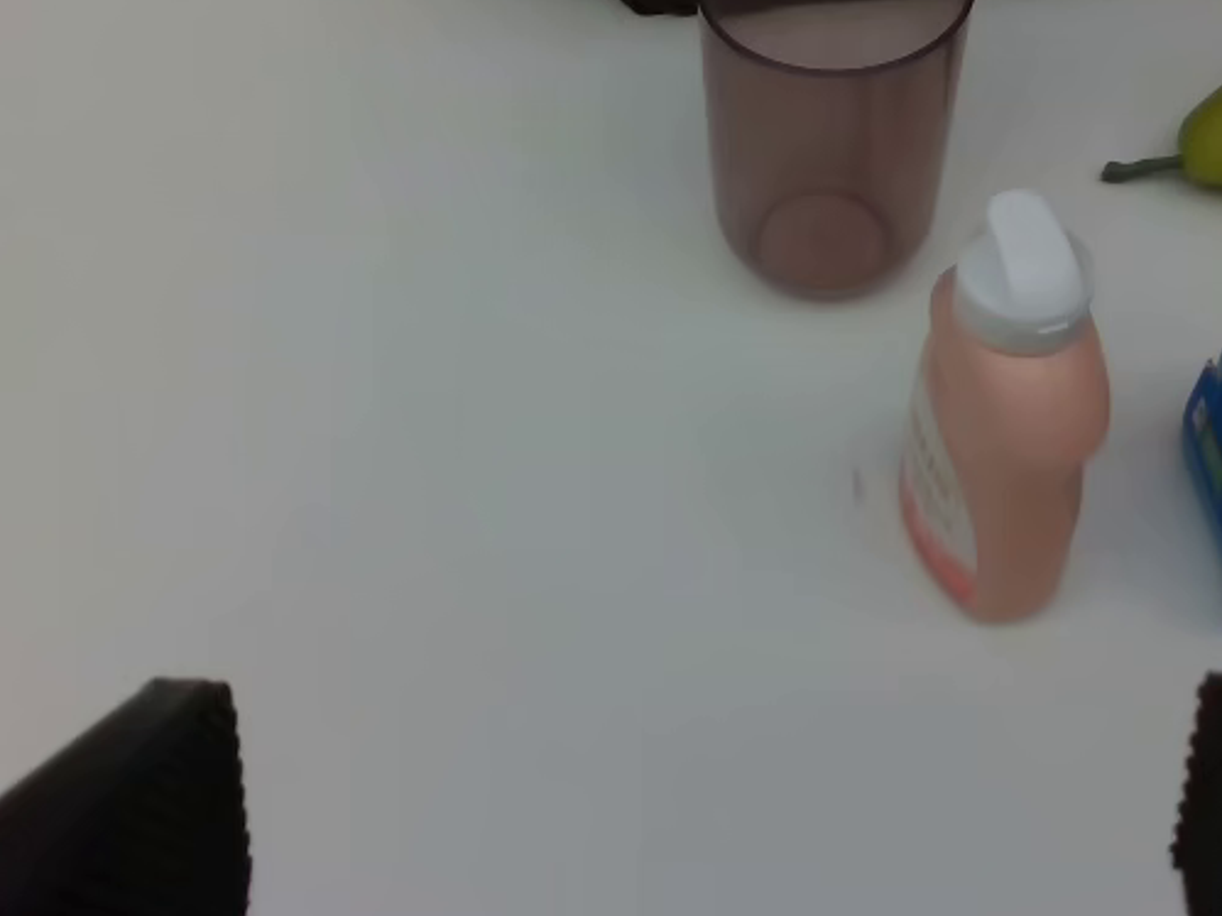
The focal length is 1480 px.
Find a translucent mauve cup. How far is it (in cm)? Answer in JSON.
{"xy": [833, 96], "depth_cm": 29.6}
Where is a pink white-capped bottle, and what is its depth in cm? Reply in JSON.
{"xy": [1005, 429], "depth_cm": 25.5}
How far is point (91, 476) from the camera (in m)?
0.34
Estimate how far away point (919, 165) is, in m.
0.32
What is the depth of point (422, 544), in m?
0.33
